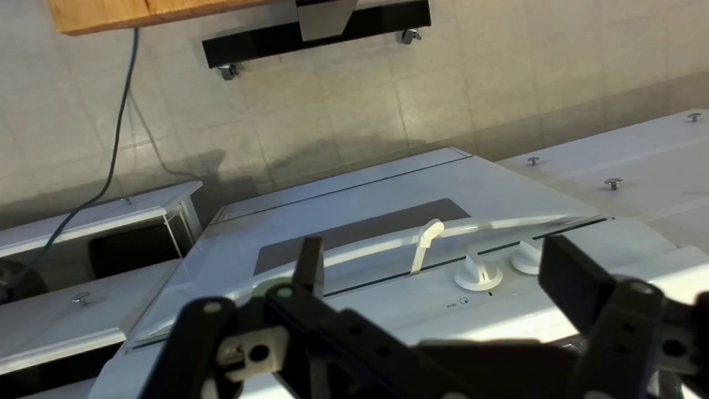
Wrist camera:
The distance from the camera to the spot at 494,149 is 1319 mm.
The image puts the spot at 348,208 at a depth of 920 mm.
When the spot at 222,102 and the spot at 355,336 are compared by camera distance, the farther is the spot at 222,102.
Taking depth into account, the spot at 656,349 and the spot at 355,336 are 64 mm apart.
The direct distance between the spot at 456,280 and the spot at 517,273 works out to 75 mm.
